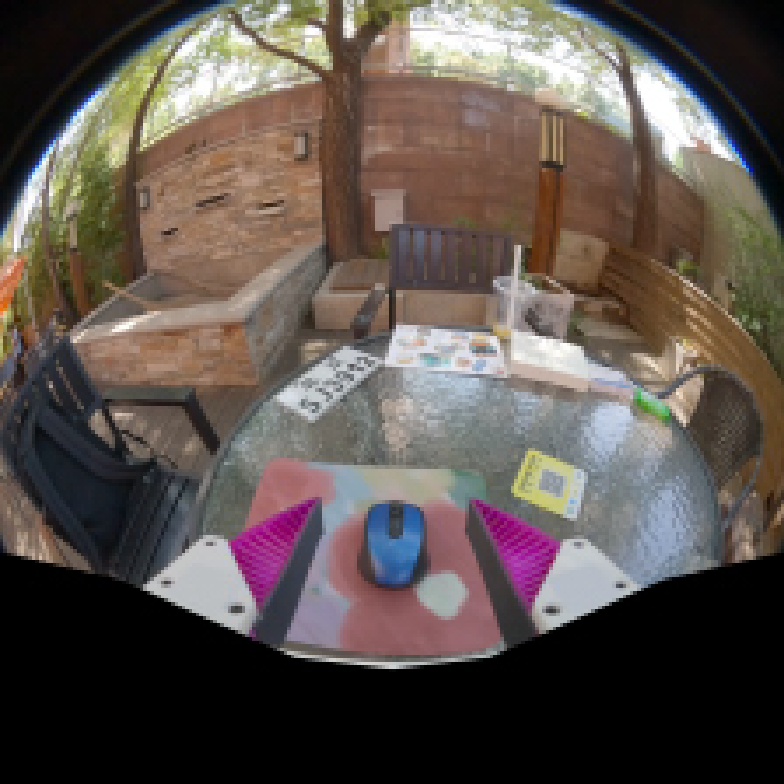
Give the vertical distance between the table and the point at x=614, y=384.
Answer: 0.021 metres
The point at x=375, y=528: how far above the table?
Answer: 0.031 metres
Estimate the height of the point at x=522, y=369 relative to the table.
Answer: 0.018 metres
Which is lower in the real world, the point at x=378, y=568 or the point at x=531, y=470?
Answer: The point at x=531, y=470
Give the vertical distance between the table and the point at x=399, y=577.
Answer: 0.026 metres
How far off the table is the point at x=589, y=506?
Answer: 0.000 metres
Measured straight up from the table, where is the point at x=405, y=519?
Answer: 0.030 metres
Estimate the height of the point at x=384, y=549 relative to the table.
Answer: 0.033 metres
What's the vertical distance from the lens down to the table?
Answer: 0.283 metres
